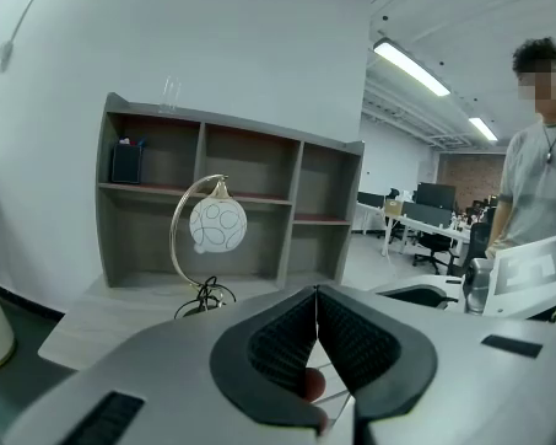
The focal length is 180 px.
Operator: the camera and the surface at [386, 173] less than 200cm apart? Reply YES or NO.
Robot: NO
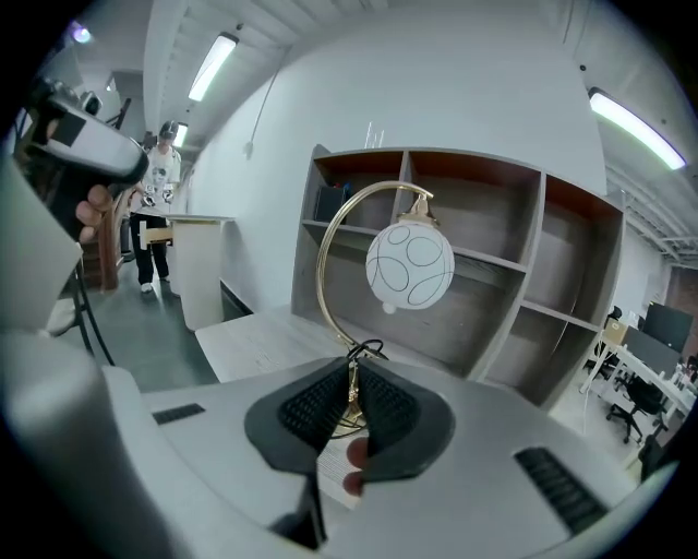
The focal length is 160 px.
Operator: the camera and the surface at [247, 308] less than 260cm apart? Reply YES or NO.
Robot: YES
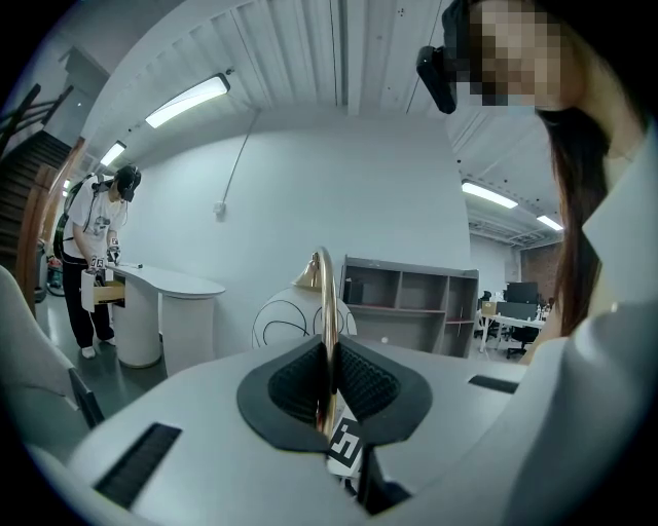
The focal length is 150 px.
Operator: the camera and the surface at [242, 341] less than 200cm apart? Reply YES or NO.
Robot: YES
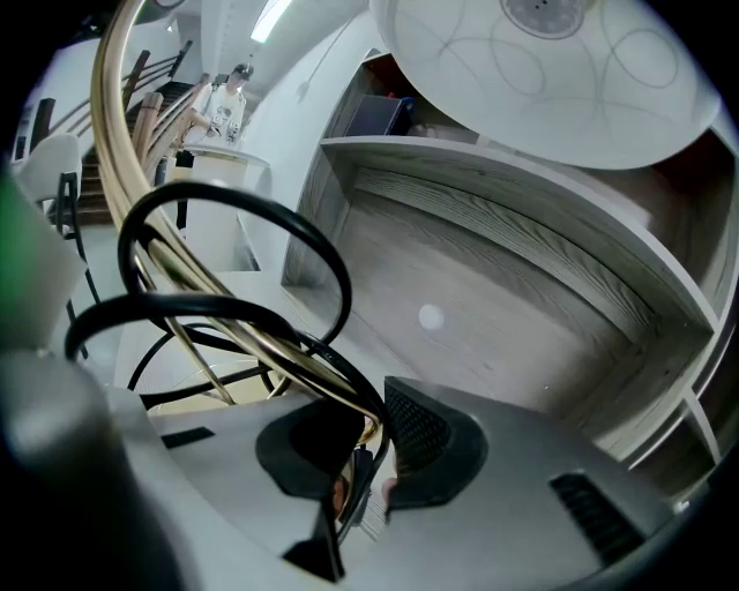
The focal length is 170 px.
Operator: the camera and the surface at [261, 294] less than 20cm apart? Reply YES or NO.
Robot: NO
